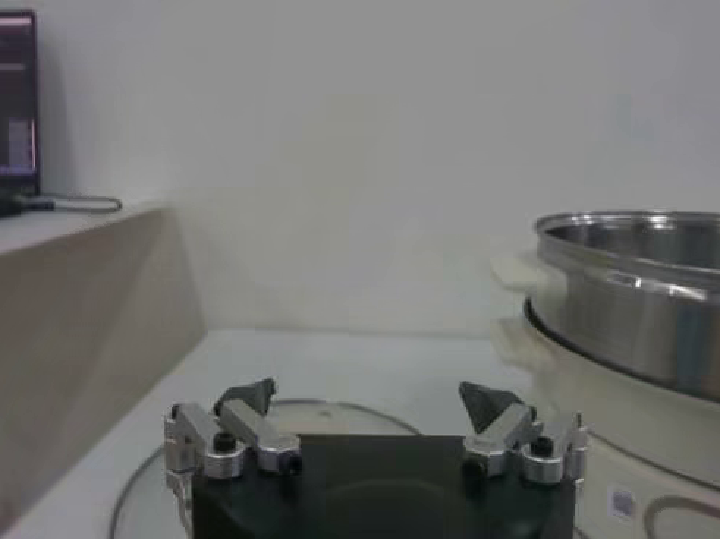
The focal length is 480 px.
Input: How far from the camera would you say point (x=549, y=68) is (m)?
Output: Approximately 0.631m
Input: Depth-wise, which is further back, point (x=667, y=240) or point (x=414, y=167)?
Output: Point (x=414, y=167)
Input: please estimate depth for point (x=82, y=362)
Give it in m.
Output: Approximately 0.805m
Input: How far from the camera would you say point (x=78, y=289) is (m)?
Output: Approximately 0.763m
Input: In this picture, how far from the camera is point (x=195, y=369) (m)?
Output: Approximately 0.629m
